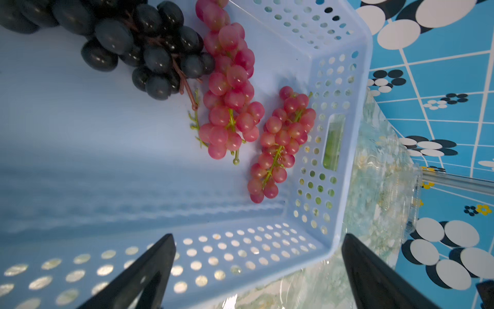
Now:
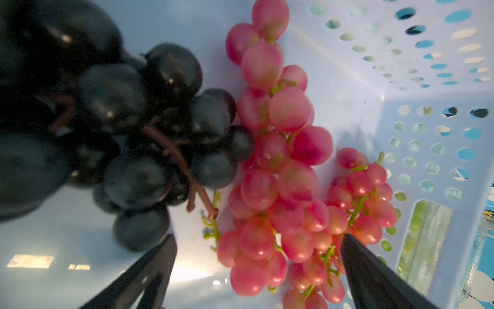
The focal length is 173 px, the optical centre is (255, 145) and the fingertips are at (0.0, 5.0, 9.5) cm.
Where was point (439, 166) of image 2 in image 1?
[339, 91]
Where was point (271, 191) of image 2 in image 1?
[223, 82]
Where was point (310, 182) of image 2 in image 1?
[244, 74]
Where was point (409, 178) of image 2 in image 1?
[326, 104]
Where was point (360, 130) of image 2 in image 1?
[296, 79]
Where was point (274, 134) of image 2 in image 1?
[224, 56]
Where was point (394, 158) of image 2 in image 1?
[318, 94]
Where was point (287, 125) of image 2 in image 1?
[227, 44]
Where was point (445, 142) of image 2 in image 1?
[341, 76]
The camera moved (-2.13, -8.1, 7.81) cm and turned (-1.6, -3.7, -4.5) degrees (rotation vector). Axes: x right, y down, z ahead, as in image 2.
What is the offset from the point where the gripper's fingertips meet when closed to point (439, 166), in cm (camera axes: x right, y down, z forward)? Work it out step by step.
Same point in image 1: (339, 91)
Lens distortion: small
Corrected for the turn = (339, 91) rotated by (1.6, 3.7, 4.5) degrees = (359, 91)
Parallax in x = 359 − 439 = -80 px
Pixels from centre = 359 − 255 = 104 px
Depth = (focal length × move right − pixels from centre × move ahead) / parallax = (173 × (-2.13) − 104 × 7.81) / (-80) = (-368.49 − 812.24) / (-80) = -1180.73 / (-80) = 14.8 cm
Right of the camera = (x − centre x) × depth / focal length = (439 − 255) × 14.8 / 173 = 15.7 cm
Down from the camera = (y − centre y) × depth / focal length = (166 − 145) × 14.8 / 173 = 1.8 cm
Offset = (right, down, depth) − fingertips = (15.7, 1.8, 14.8) − (0.0, 5.0, 9.5) = (15.7, -3.2, 5.3) cm
Is that point where the fingertips would close? no
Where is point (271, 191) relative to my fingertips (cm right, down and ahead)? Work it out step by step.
Same point in image 1: (223, 82)
Lens distortion: small, but non-square pixels can throw off triangulation
Estimated depth ≈ 8.2 cm
Right of the camera = (x − centre x) × depth / focal length = (271 − 255) × 8.2 / 173 = 0.8 cm
Down from the camera = (y − centre y) × depth / focal length = (191 − 145) × 8.2 / 173 = 2.2 cm
Offset = (right, down, depth) − fingertips = (0.8, 2.2, 8.2) − (0.0, 5.0, 9.5) = (0.8, -2.8, -1.3) cm
Is that point where the fingertips would close? no
